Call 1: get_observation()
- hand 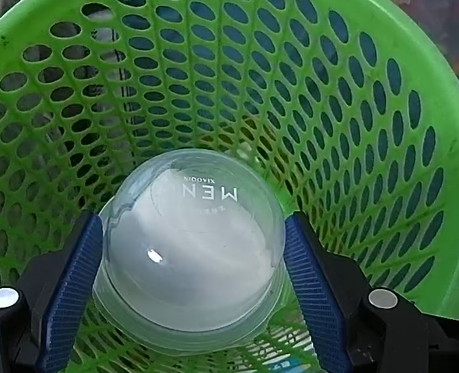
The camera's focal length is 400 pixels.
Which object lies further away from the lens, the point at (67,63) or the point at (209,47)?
point at (209,47)
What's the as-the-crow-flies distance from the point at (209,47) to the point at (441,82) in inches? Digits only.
6.5
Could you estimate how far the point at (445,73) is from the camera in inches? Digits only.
7.1
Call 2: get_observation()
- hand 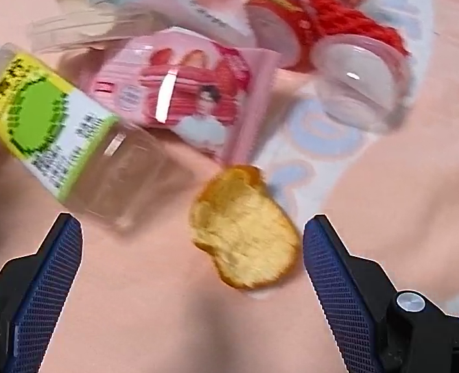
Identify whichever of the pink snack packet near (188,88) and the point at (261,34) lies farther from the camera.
point at (261,34)
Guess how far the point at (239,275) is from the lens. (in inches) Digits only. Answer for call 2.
7.3
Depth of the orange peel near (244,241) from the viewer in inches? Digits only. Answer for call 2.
7.6
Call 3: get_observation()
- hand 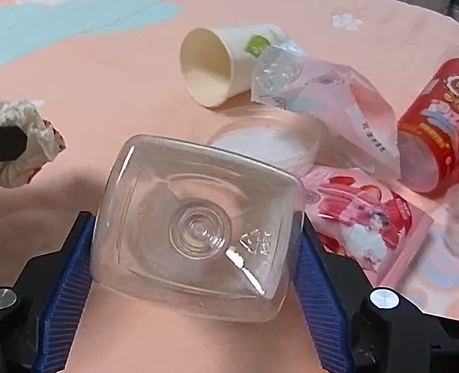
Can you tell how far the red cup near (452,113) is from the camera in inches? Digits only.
10.2
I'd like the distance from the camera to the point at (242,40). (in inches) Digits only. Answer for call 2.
9.8
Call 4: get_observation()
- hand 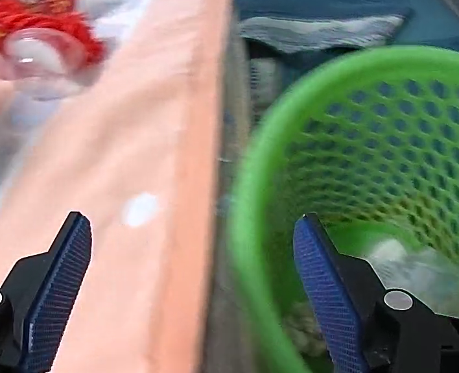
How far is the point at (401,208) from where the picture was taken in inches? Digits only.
15.6
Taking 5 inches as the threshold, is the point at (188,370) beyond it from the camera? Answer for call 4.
yes
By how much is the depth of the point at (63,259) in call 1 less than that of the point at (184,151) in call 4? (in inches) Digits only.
6.2
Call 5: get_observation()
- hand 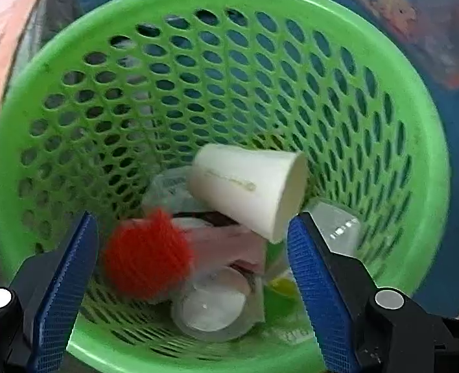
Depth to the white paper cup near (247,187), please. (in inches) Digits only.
12.0
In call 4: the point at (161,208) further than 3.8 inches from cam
yes
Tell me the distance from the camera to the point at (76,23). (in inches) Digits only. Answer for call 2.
8.5
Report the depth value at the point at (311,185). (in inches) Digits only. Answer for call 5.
15.4
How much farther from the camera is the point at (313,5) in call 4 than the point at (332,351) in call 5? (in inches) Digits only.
31.1
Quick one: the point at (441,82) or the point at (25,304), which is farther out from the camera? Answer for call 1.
point at (441,82)
